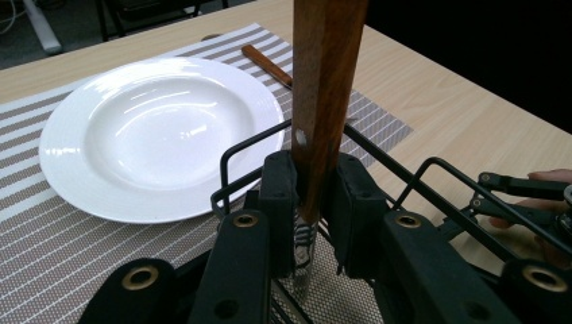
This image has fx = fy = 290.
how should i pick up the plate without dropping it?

grip it firmly by the rim and keep it level as you lift.

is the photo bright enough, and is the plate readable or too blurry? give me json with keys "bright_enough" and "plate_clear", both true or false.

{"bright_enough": true, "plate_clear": true}

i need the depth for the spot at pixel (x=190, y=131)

~29.9 centimetres.

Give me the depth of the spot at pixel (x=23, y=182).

~25.3 centimetres.

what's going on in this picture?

a black gripper is holding a utensil by its wooden handle at a black wire rack, with a white plate on a striped placemat nearby.

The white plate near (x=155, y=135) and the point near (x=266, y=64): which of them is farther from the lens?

The point near (x=266, y=64).

